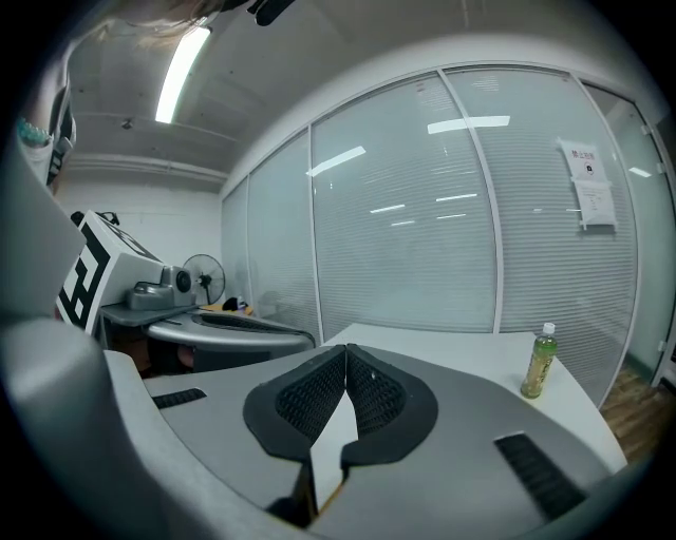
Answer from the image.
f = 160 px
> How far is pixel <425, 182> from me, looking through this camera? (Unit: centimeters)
Approx. 70.7cm
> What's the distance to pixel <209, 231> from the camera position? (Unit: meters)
Approx. 2.181m
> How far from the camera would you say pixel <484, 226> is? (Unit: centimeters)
Approx. 57.6cm
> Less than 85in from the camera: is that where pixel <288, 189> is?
Yes
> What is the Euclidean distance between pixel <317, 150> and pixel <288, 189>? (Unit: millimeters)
Approx. 400mm
